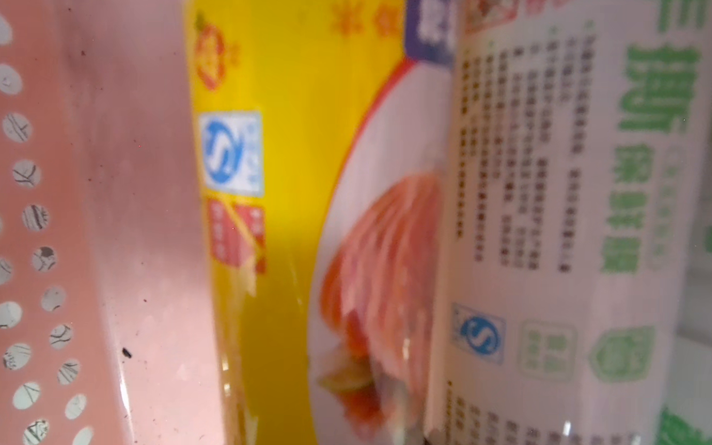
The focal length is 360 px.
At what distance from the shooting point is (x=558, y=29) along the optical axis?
2.60 inches

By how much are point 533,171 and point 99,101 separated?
0.144 metres

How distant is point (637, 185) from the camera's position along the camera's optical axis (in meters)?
0.067

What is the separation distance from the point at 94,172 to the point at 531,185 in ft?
0.492

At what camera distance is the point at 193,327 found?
0.449 feet

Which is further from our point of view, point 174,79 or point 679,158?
point 174,79

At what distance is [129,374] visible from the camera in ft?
0.483

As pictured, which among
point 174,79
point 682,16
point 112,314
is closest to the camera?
point 682,16

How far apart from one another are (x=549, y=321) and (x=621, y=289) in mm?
13

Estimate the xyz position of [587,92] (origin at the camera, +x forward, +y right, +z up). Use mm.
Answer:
(66, 39, 20)

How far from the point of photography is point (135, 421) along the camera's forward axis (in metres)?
0.151

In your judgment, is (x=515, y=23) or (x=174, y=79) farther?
(x=174, y=79)

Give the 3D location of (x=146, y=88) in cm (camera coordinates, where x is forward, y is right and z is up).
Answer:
(12.4, -7.4, 4.4)

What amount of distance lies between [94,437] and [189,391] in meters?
0.047

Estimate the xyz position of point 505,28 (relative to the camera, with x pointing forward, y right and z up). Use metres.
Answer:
(0.068, 0.026, 0.031)

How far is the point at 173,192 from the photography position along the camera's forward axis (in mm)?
129

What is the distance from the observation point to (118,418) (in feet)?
0.495

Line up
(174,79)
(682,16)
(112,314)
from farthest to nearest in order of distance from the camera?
(112,314), (174,79), (682,16)

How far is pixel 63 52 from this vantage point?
0.418 ft

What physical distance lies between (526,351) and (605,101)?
1.70 inches

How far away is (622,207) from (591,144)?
0.039ft

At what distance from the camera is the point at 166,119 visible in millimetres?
125

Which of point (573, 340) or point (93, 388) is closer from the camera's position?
point (573, 340)
